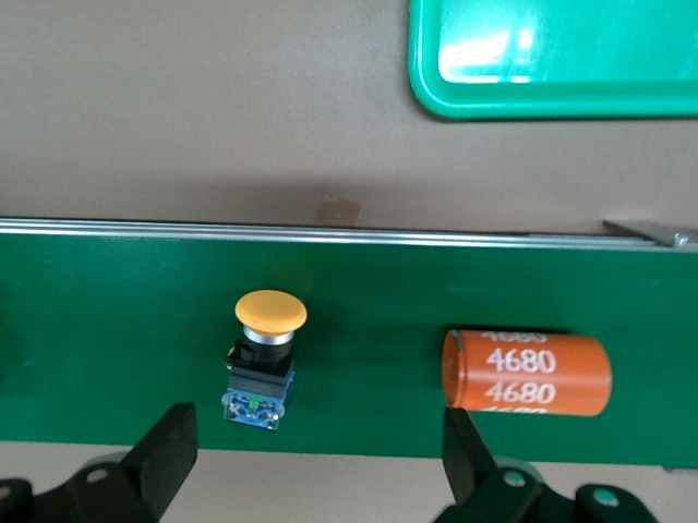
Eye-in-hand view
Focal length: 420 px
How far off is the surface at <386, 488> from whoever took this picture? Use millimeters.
374 mm
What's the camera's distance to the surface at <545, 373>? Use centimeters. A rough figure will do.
23 cm
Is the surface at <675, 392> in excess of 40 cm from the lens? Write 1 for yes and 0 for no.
0
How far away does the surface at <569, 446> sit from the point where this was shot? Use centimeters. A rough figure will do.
27 cm
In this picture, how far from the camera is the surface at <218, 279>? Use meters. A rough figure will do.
0.25 m
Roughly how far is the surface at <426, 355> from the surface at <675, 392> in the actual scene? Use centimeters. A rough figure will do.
16 cm
